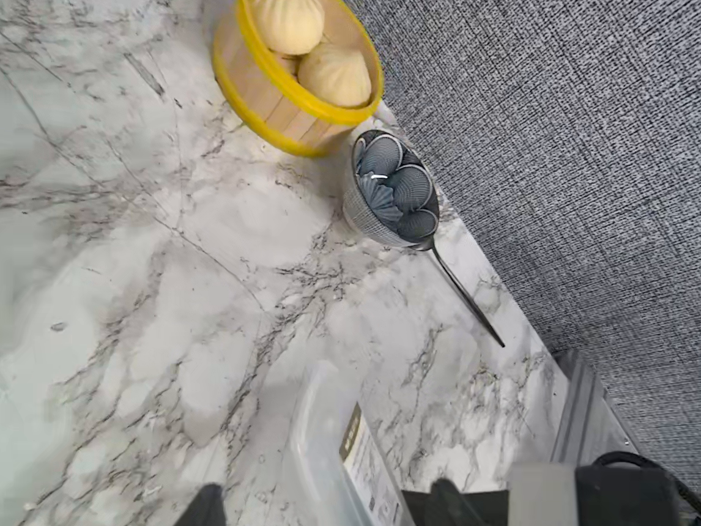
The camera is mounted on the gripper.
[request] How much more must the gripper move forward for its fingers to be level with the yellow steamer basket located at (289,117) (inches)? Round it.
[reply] approx. 13 in
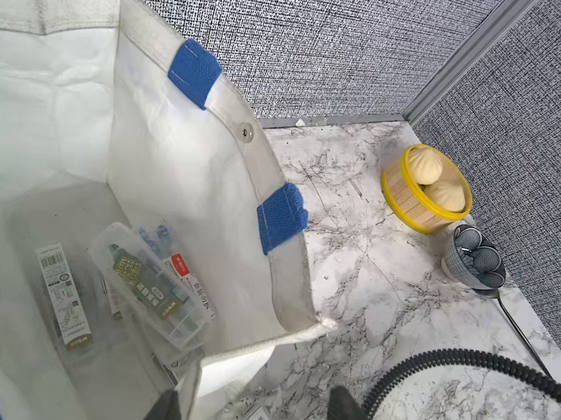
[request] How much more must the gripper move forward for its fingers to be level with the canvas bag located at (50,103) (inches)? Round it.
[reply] approx. 9 in
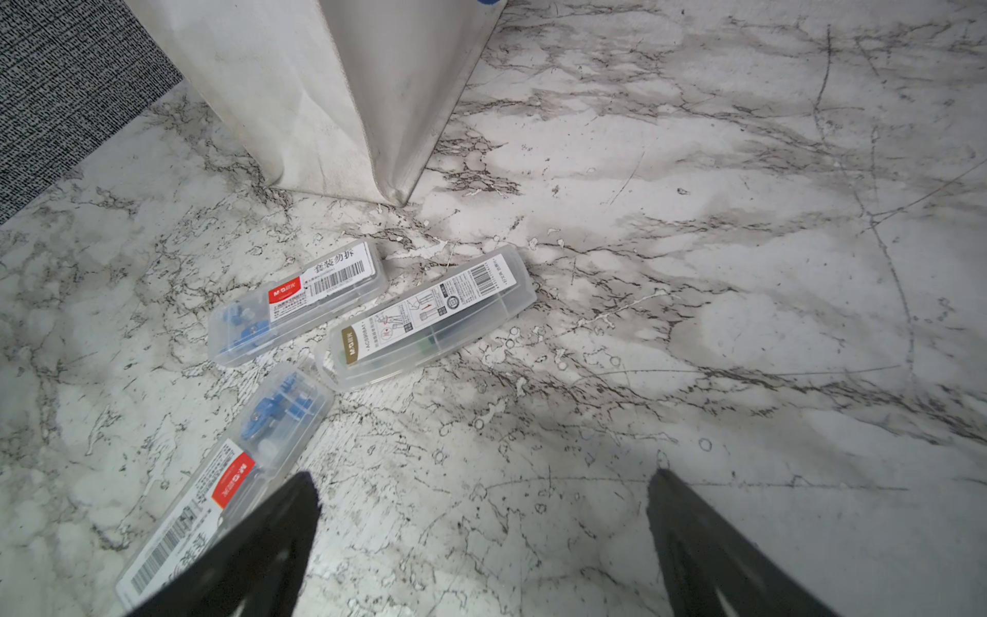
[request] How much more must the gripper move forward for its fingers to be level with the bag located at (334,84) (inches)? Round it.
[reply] approx. 8 in
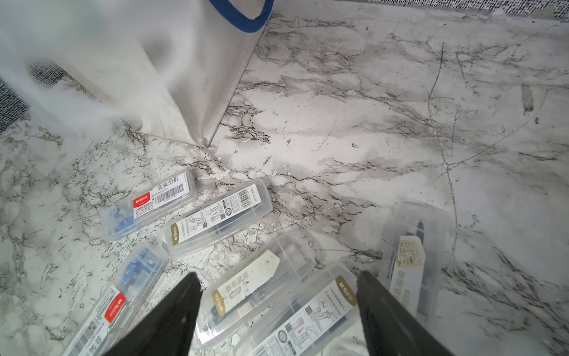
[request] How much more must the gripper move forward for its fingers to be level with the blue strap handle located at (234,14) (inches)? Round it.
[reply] approx. 9 in
